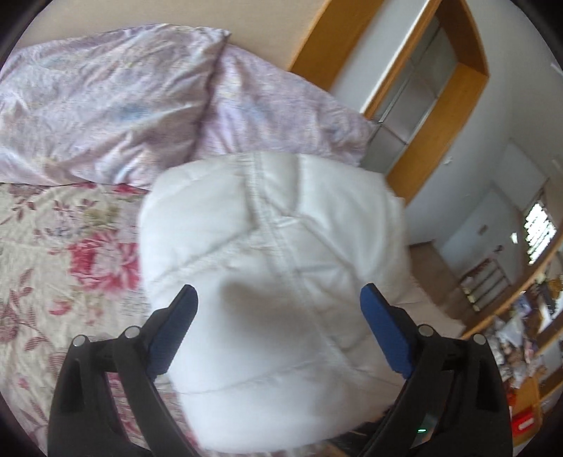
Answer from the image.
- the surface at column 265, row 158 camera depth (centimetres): 21.8
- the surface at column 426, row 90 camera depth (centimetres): 103.6
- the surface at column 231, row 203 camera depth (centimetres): 19.2
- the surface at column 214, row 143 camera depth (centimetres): 41.7
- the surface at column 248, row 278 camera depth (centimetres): 16.5
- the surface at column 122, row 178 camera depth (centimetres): 32.0
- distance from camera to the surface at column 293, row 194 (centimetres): 20.4
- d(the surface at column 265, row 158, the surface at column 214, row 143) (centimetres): 25.8
